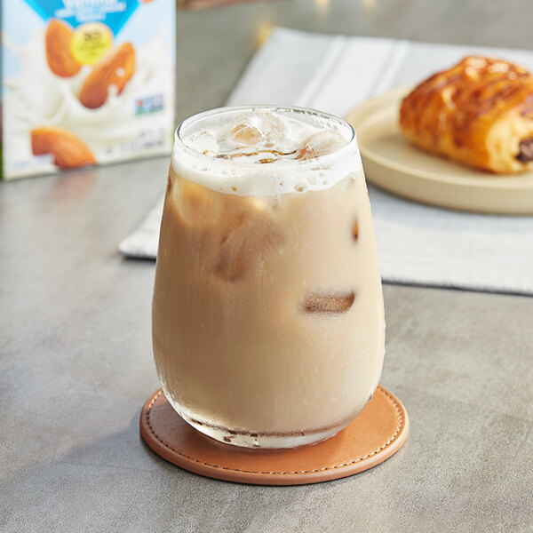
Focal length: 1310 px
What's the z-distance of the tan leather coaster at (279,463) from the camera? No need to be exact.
Approx. 19 inches.
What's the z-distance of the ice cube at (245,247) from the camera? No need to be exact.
Approx. 18 inches.
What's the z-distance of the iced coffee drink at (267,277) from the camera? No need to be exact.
Approx. 18 inches.
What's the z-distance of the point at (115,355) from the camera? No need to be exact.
Approx. 23 inches.
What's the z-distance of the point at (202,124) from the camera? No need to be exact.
Approx. 20 inches.
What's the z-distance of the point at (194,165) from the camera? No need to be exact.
Approx. 18 inches.
